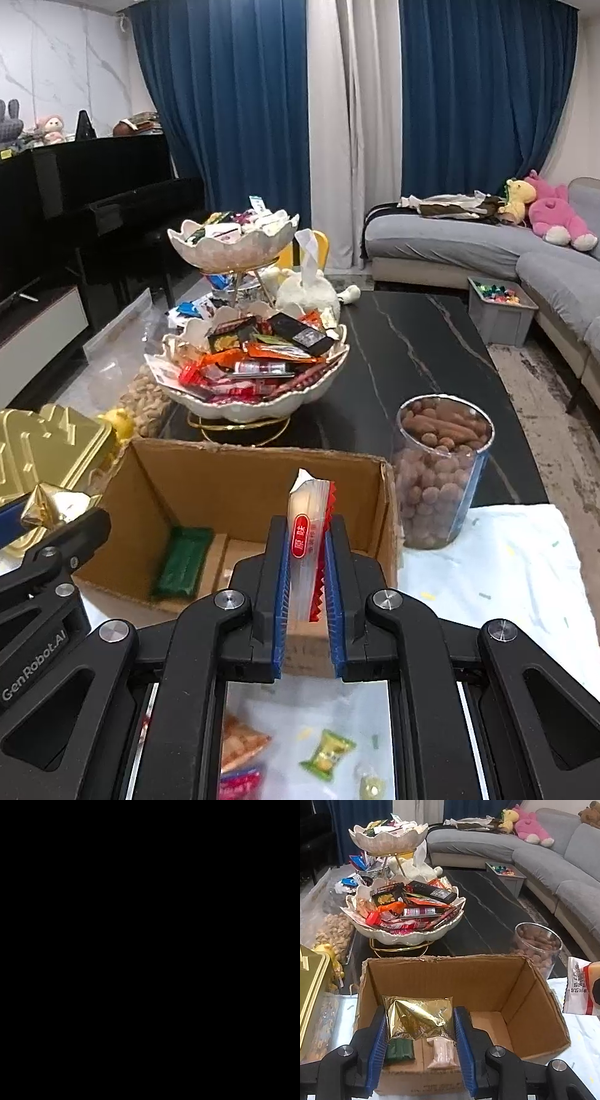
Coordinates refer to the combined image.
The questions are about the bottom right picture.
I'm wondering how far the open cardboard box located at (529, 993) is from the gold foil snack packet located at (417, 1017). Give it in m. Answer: 0.233
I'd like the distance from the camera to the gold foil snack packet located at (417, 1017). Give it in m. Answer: 0.107
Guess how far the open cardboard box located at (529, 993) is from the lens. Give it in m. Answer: 0.275
